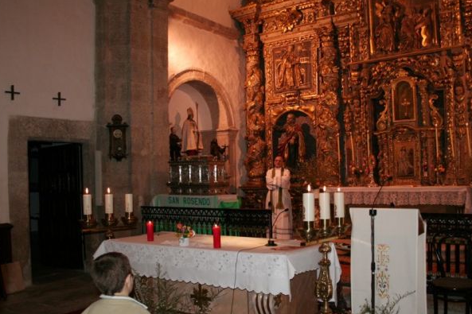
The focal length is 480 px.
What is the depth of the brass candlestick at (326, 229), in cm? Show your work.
Edges: (326, 219), (326, 238)
Physical span ~ 14.8 cm
Span in the image = 238 - 219 = 19 px
Depth = focal length * physical span / span in the image = 480 * 14.8 / 19 = 373.9 cm
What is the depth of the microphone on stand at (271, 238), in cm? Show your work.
Edges: (283, 209), (271, 246)
Physical span ~ 40.4 cm
Span in the image = sqrt((283 - 271)**2 + (246 - 209)**2) = 39 px
Depth = focal length * physical span / span in the image = 480 * 40.4 / 39 = 497.2 cm
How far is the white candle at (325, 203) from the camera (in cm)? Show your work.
Edges: (324, 186), (324, 220)
Physical span ~ 27.0 cm
Span in the image = 220 - 186 = 34 px
Depth = focal length * physical span / span in the image = 480 * 27.0 / 34 = 381.2 cm
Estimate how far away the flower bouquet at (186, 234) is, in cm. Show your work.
Edges: (182, 222), (182, 246)
Physical span ~ 25.7 cm
Span in the image = 246 - 222 = 24 px
Depth = focal length * physical span / span in the image = 480 * 25.7 / 24 = 514.0 cm
